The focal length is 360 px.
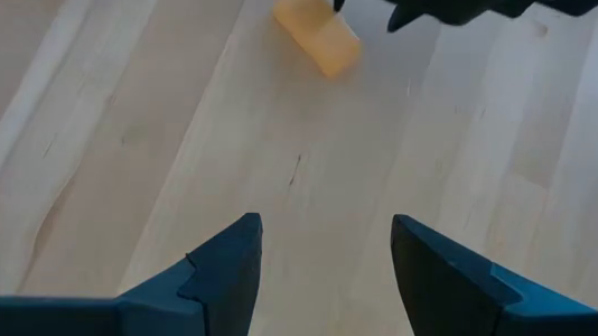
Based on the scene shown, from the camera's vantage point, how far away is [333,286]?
246mm

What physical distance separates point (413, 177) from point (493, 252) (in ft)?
0.30

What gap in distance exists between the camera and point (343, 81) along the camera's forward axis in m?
0.26

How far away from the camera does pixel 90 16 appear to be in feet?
0.70

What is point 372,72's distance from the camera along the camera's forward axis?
0.872 ft

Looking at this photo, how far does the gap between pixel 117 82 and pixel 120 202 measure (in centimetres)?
7.2

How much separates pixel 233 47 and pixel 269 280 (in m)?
0.15

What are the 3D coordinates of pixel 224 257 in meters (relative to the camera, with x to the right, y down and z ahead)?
(-0.016, 0.018, 0.075)

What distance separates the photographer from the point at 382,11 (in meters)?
0.27

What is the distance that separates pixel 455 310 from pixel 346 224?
0.595 ft

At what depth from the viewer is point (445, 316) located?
0.07 m

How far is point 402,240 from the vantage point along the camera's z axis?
94mm

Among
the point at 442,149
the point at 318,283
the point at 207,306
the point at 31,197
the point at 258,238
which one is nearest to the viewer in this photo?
the point at 207,306

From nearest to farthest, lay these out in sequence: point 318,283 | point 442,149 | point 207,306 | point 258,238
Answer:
point 207,306 < point 258,238 < point 318,283 < point 442,149

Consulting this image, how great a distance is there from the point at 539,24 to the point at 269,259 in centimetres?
30.4

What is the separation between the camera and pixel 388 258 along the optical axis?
0.850 ft

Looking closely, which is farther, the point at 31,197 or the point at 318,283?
the point at 318,283

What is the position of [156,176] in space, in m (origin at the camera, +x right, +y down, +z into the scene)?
(-0.087, 0.005, 0.219)

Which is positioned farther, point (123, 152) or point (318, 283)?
point (318, 283)

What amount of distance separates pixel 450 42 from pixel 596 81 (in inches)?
6.15

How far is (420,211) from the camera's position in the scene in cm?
26.9

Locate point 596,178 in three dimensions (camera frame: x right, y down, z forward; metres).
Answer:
(0.263, 0.009, 0.320)

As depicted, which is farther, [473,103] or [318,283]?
[473,103]
